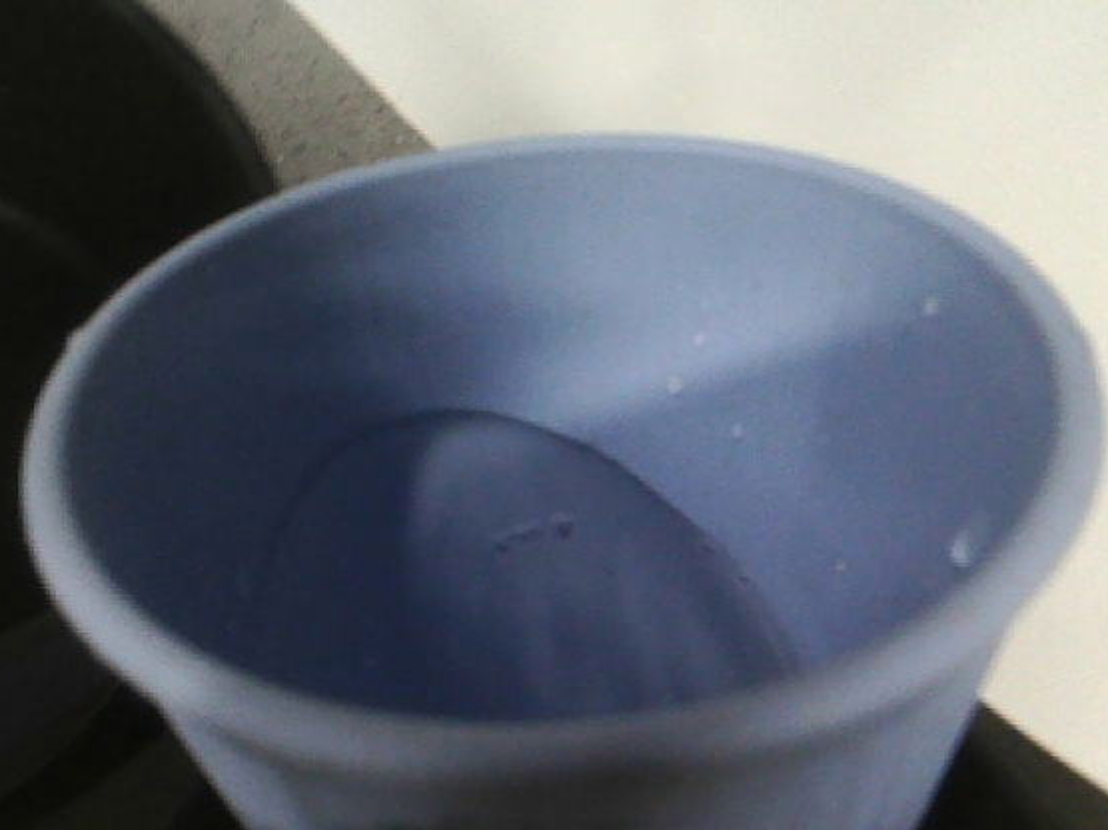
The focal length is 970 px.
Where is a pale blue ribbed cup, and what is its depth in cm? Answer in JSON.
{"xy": [837, 374], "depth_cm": 10.5}
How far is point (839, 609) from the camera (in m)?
0.12
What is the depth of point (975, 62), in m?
0.31
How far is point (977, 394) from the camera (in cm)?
8.4
